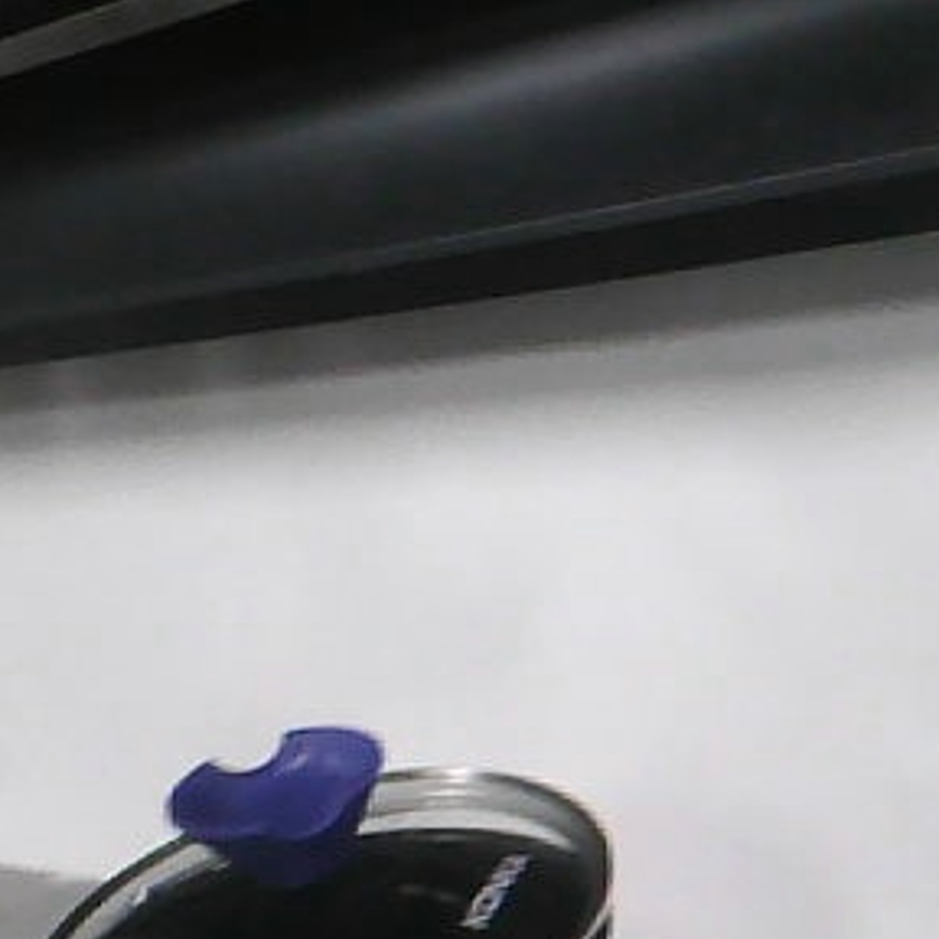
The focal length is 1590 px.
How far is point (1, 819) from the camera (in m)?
0.992
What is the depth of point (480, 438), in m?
0.688
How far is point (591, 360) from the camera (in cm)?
64.4
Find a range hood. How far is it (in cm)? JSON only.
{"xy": [458, 141], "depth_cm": 58.9}
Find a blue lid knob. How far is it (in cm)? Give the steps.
Position in the image: (275, 793)
Edge pixels: (167, 805), (366, 805)
Span in the image = 366 - 167 = 199 px
Real span ≈ 5.5 cm
Depth = focal length * real span / span in the image = 1590 * 5.5 / 199 = 43.9 cm
